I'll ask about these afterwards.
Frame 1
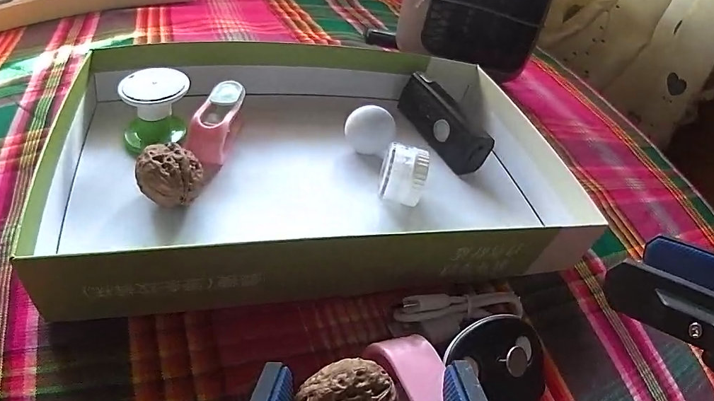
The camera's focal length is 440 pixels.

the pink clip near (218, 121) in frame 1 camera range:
19 cm.
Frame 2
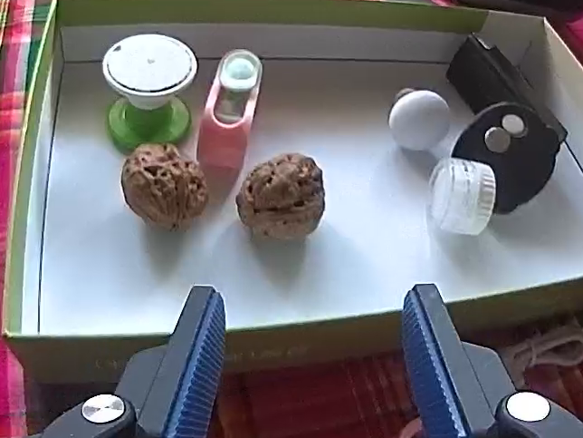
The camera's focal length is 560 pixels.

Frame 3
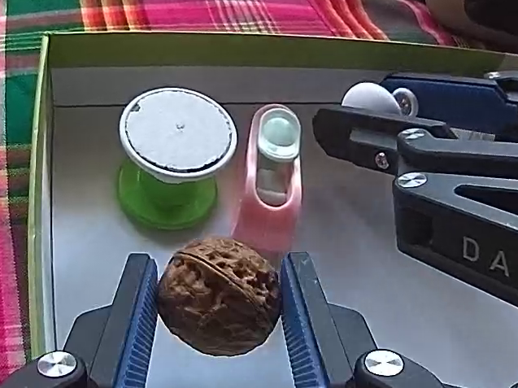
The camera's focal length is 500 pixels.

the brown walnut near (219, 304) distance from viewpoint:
11 cm.
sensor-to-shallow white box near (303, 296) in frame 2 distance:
18 cm.
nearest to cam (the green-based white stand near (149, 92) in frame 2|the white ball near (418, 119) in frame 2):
The green-based white stand.
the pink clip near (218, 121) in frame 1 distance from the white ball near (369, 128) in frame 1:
7 cm.
